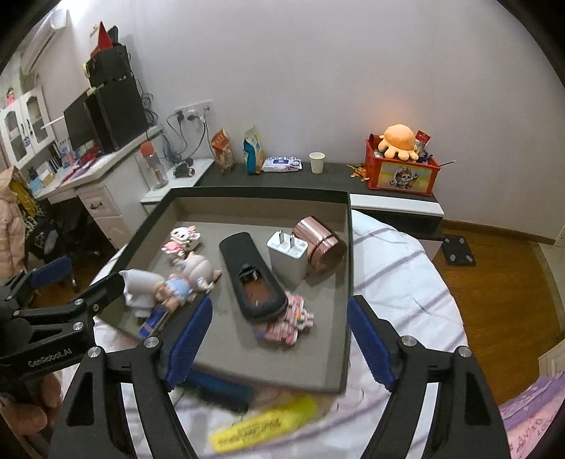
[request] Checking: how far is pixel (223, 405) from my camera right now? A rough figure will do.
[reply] Estimated at 15 cm.
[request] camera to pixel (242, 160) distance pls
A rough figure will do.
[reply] It's roughly 115 cm from the lens.
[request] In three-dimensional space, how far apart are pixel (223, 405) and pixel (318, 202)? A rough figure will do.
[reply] Close to 26 cm.
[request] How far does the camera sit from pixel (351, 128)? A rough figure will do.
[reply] Roughly 91 cm from the viewpoint.
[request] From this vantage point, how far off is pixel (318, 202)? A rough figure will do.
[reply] 28 cm, roughly.
